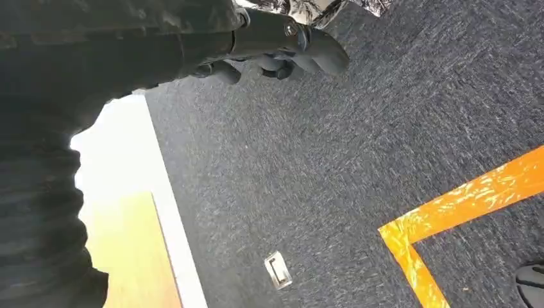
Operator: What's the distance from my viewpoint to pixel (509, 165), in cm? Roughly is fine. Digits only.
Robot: 54
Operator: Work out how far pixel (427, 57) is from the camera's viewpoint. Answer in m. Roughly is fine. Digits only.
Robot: 0.62
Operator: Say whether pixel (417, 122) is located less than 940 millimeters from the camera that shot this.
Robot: yes
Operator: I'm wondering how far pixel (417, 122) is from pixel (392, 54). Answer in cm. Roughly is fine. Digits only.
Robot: 18
